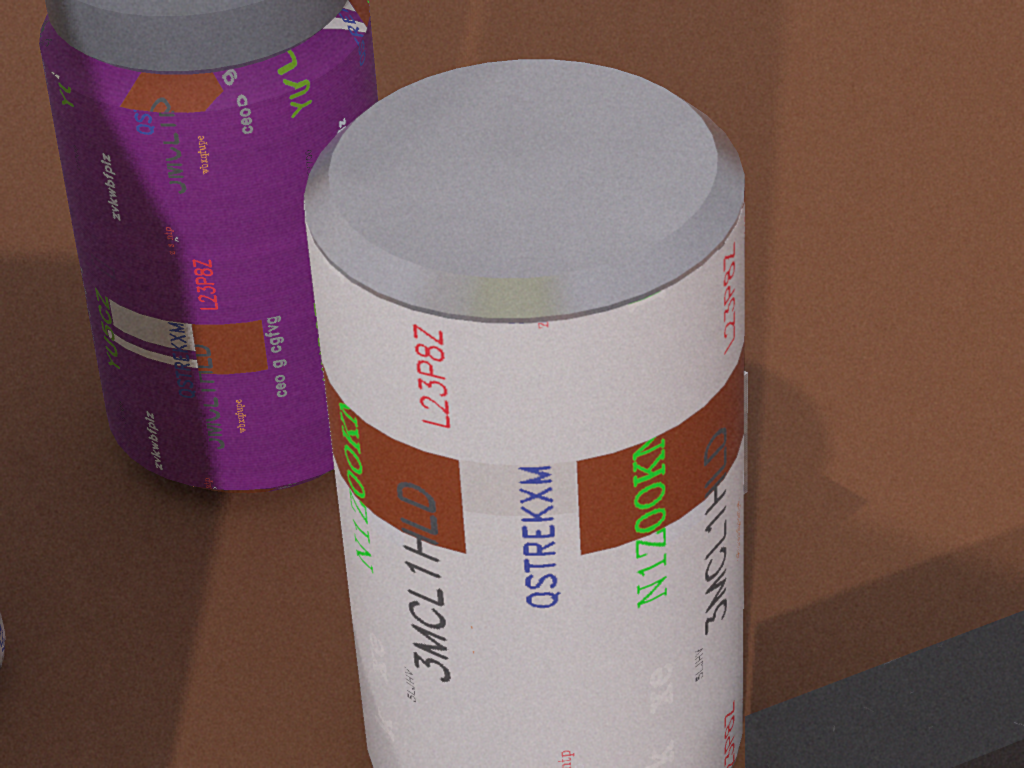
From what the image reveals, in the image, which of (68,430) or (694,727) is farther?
(68,430)

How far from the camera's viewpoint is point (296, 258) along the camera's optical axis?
50.2 cm

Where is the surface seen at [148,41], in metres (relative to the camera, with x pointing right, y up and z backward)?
(-0.063, 0.059, -0.472)

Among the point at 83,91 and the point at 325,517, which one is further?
the point at 325,517

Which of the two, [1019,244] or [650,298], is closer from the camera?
[650,298]

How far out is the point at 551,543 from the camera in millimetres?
411

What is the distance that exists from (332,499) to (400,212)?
0.147 metres

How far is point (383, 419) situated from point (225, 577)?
12.3cm

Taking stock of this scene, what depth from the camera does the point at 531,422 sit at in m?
0.397

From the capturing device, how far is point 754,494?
53.3 cm

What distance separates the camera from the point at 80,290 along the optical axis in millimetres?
596

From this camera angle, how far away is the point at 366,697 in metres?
0.462

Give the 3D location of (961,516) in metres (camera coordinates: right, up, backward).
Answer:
(0.086, -0.025, -0.525)

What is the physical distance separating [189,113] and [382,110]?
0.221 feet

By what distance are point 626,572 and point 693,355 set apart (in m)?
0.038

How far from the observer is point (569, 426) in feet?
1.305

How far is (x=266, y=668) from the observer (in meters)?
0.501
